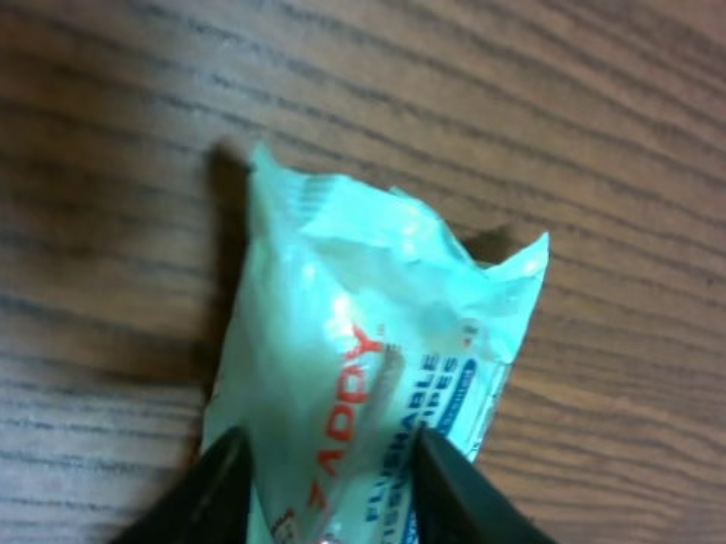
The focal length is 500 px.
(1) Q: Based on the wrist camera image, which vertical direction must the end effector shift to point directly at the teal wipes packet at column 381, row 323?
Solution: Up
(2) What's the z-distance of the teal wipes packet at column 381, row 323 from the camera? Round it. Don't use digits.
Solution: Eight centimetres
